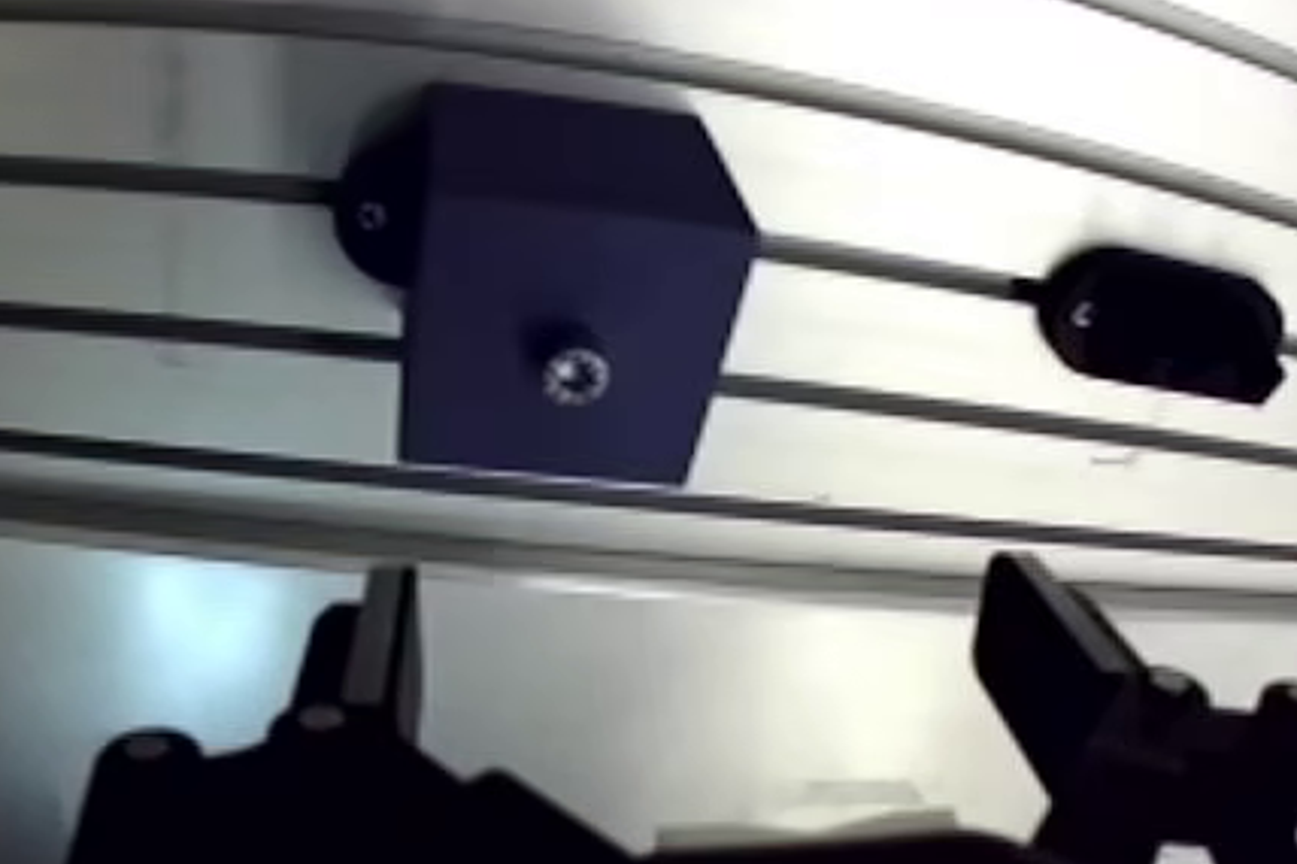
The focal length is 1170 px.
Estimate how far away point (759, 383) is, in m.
0.371
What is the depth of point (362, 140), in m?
0.307
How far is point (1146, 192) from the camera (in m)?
0.322
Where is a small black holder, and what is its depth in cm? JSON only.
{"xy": [537, 207], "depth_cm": 24.8}
